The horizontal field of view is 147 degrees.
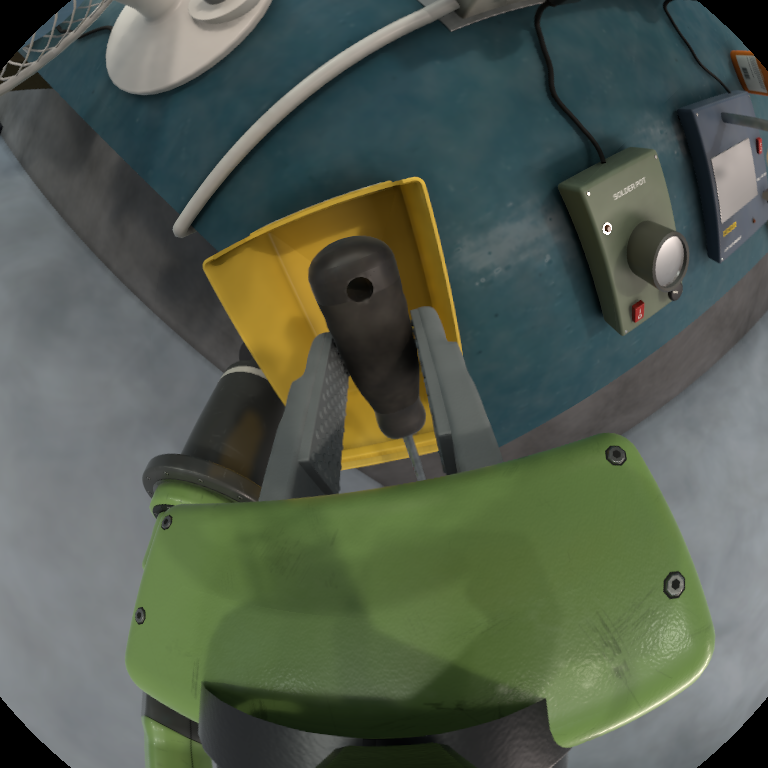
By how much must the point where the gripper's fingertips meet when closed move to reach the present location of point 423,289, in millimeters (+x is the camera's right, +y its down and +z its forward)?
(45, -73, 162)

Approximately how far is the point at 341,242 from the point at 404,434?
0.10m

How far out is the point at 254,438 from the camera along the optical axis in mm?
315

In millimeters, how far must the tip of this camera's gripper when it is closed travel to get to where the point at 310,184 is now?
197

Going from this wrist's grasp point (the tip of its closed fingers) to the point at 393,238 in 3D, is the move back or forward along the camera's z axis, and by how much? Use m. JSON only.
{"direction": "forward", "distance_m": 0.126}

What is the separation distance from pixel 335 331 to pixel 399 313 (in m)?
0.02

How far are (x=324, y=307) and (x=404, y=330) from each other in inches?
1.22

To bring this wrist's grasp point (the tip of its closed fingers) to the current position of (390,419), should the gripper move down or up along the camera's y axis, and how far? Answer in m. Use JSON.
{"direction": "down", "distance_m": 0.045}

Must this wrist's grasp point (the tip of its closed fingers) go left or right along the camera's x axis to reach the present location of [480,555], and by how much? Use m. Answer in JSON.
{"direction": "right", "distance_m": 0.016}

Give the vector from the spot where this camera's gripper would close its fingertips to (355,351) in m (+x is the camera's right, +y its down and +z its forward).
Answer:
(-0.008, 0.016, -0.033)

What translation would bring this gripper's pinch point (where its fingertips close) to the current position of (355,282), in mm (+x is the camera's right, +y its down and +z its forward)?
(-8, -12, -33)

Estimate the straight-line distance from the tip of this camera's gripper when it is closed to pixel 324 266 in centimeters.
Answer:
5.7

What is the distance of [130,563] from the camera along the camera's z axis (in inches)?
21.57

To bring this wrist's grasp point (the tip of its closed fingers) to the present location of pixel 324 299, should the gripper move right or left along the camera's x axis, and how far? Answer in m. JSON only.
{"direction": "left", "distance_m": 0.017}

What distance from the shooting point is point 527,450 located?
176.0cm

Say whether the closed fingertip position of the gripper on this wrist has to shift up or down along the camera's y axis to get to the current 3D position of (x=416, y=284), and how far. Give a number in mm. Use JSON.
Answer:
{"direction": "up", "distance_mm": 77}

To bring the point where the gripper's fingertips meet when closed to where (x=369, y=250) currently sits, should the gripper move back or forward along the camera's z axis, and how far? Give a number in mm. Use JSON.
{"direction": "back", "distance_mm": 54}

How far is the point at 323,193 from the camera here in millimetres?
241

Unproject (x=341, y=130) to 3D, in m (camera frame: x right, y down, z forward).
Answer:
(-0.039, -0.231, 0.201)

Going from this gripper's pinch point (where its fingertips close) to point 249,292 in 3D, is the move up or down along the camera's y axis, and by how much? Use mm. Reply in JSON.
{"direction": "up", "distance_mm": 45}
